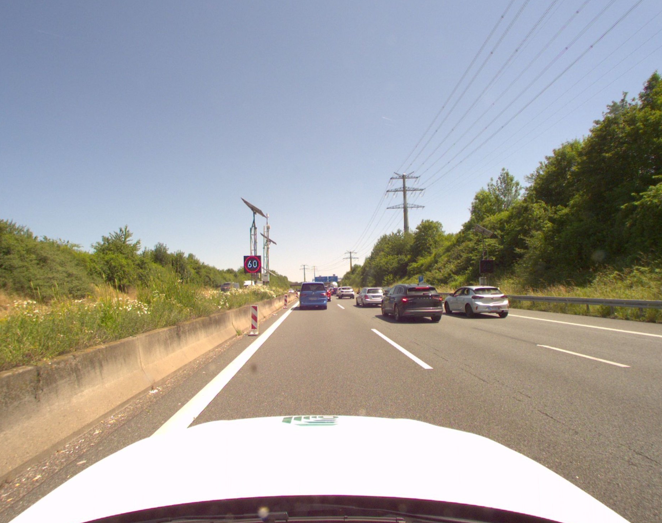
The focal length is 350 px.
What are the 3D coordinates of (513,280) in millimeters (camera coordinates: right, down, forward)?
(15160, 1683, 30211)

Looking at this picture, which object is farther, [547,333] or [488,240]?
[488,240]

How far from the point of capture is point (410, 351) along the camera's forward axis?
8.02 m

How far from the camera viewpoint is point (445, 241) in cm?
5666

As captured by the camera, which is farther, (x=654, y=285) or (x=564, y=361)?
(x=654, y=285)

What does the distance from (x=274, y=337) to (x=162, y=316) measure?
4.13 m

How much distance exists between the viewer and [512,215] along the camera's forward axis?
3868 centimetres

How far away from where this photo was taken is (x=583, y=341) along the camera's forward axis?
917cm

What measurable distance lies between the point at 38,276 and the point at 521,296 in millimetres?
40548

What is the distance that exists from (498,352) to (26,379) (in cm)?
821

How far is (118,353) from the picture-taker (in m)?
4.46

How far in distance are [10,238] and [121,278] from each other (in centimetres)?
1403

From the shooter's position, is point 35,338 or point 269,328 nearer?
point 35,338

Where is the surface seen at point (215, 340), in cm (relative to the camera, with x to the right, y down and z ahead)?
(-300, 202, 863)

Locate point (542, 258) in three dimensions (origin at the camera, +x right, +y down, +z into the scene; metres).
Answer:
(15.76, -0.12, 27.49)

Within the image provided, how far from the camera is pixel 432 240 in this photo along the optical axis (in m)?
68.2

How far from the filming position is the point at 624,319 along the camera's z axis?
14.4 meters

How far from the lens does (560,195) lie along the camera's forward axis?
33228 mm

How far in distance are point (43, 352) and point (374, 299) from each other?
72.4 feet

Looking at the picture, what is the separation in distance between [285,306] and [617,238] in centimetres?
2171

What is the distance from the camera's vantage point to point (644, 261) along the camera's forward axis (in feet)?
67.7

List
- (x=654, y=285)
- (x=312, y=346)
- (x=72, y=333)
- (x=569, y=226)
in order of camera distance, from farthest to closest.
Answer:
1. (x=569, y=226)
2. (x=654, y=285)
3. (x=312, y=346)
4. (x=72, y=333)

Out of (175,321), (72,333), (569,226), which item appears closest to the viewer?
(72,333)
